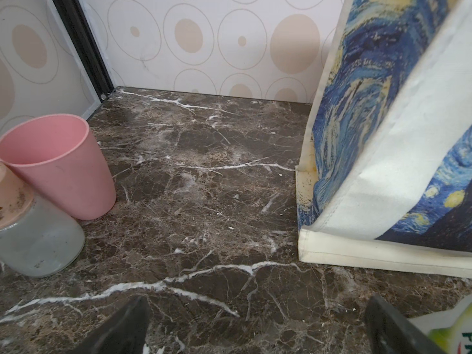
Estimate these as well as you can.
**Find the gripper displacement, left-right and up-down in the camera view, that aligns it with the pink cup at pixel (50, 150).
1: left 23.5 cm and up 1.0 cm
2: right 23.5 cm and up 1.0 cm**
1: left 23.5 cm and up 1.0 cm

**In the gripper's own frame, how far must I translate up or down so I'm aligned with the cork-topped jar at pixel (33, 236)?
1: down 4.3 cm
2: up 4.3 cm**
1: down 4.3 cm

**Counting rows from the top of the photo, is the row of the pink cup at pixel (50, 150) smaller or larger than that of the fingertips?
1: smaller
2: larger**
1: smaller

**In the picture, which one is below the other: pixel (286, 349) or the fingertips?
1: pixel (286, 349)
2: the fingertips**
1: pixel (286, 349)

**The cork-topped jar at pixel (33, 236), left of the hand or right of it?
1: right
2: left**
2: left

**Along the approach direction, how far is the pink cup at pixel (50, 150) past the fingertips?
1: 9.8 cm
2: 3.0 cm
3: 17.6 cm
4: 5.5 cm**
3: 17.6 cm

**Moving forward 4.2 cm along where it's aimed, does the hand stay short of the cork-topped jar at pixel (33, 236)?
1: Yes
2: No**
1: Yes

